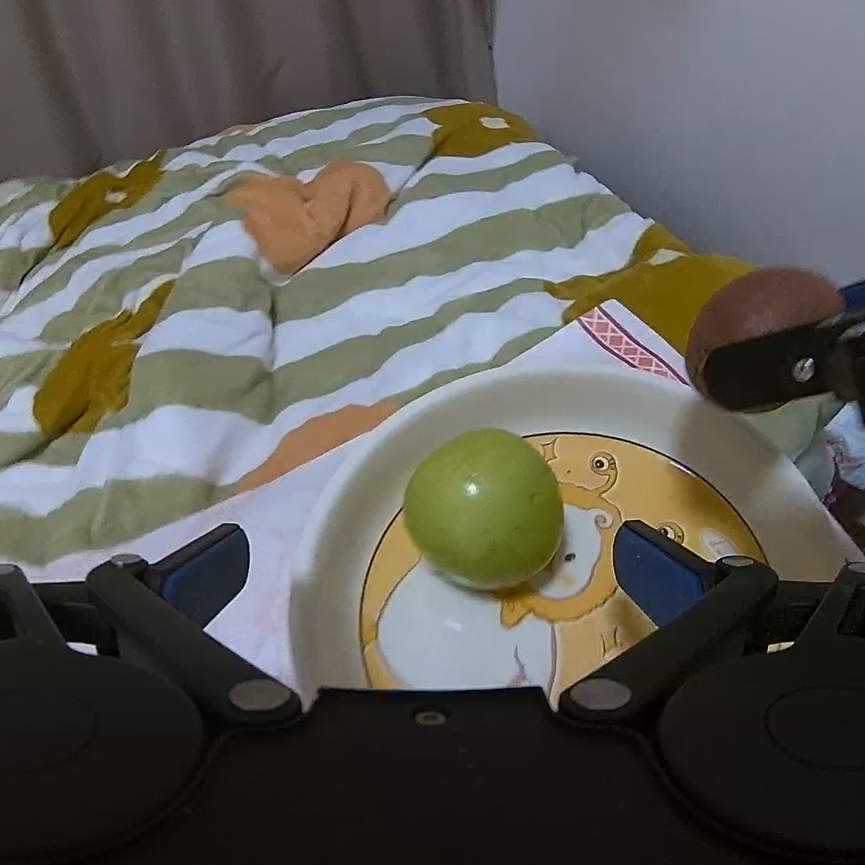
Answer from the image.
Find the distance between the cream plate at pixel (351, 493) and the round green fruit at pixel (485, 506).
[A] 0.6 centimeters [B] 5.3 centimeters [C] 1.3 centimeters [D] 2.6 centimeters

B

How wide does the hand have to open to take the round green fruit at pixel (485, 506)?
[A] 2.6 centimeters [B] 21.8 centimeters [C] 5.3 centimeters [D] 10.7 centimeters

C

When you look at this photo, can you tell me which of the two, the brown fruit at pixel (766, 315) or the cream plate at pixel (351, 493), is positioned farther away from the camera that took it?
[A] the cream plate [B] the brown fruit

A

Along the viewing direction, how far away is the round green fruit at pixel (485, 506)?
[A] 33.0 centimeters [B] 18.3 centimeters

B

